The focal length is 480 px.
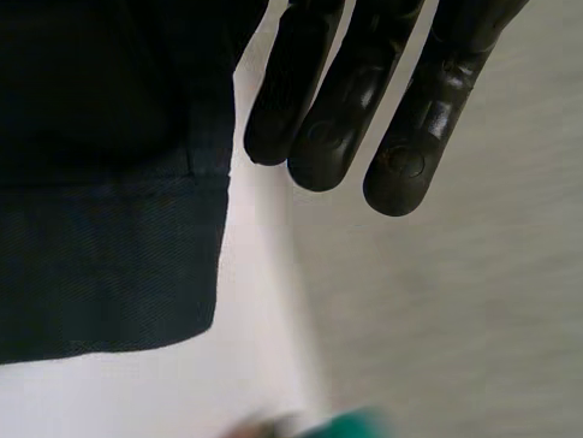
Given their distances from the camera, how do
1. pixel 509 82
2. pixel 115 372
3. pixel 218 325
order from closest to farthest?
pixel 115 372 < pixel 218 325 < pixel 509 82

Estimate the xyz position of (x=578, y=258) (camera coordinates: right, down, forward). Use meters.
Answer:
(0.320, 0.043, 0.557)

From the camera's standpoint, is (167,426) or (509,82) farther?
(509,82)

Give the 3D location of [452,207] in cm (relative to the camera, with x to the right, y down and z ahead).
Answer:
(19.5, -1.5, 59.5)

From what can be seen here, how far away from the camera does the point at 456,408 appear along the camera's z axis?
0.620m

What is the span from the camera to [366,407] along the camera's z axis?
65.8 cm

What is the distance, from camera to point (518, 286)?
22.87 inches

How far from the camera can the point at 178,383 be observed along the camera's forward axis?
371 mm

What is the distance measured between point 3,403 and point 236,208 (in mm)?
337

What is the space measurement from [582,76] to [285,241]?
39.8 centimetres

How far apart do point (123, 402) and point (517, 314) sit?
0.466 meters

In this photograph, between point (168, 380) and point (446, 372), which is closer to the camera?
point (168, 380)

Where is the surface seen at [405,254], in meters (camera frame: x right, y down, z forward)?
(0.144, 0.045, 0.619)

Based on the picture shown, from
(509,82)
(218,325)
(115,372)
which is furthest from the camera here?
(509,82)

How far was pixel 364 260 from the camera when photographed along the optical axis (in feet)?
2.091

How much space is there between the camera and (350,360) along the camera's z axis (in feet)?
2.160

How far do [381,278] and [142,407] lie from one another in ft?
1.248

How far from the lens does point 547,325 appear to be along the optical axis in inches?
22.66

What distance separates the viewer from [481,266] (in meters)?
0.591

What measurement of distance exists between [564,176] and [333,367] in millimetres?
372

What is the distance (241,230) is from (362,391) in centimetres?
29.1

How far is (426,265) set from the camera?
61.2 centimetres

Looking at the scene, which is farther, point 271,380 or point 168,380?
point 271,380
